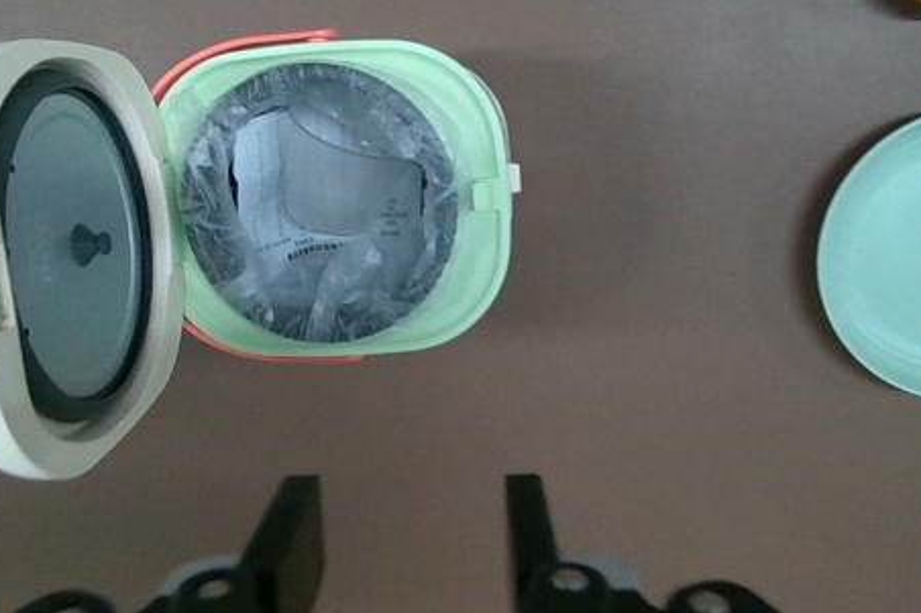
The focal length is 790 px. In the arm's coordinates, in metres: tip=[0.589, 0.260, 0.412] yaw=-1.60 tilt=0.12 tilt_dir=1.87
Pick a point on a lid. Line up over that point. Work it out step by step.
Lid: at (49, 251)
Where the gripper would land: (506, 248)
Offset right in the image ≈ -0.167 m
Offset up in the image ≈ 0.021 m
Image right, in the arm's axes = (cos(yaw), sin(yaw)) = (cos(-1.60), sin(-1.60)) = (-0.029, -1.000)
Image up, in the arm's axes = (-sin(yaw), cos(yaw)) = (1.000, -0.029)
Move = offset right × image right + offset up × image up = -0.167 × (-0.029, -1.000) + 0.021 × (1.000, -0.029) = (0.026, 0.166) m
New position = tip + move = (0.589, 0.260) + (0.026, 0.166) = (0.615, 0.426) m
Length of the move = √(0.026² + 0.166²) = 0.168 m
Lined up before moving (within 0.02 m)? 0.168 ≥ 0.02, so no
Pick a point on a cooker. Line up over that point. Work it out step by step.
Cooker: at (337, 212)
Where the gripper would land: (506, 248)
Offset right in the image ≈ -0.081 m
Offset up in the image ≈ 0.021 m
Image right, in the arm's axes = (cos(yaw), sin(yaw)) = (cos(-1.60), sin(-1.60)) = (-0.029, -1.000)
Image up, in the arm's axes = (-sin(yaw), cos(yaw)) = (1.000, -0.029)
Move = offset right × image right + offset up × image up = -0.081 × (-0.029, -1.000) + 0.021 × (1.000, -0.029) = (0.023, 0.080) m
New position = tip + move = (0.589, 0.260) + (0.023, 0.080) = (0.612, 0.340) m
Length of the move = √(0.023² + 0.080²) = 0.083 m
Lined up before moving (within 0.02 m)? 0.083 ≥ 0.02, so no
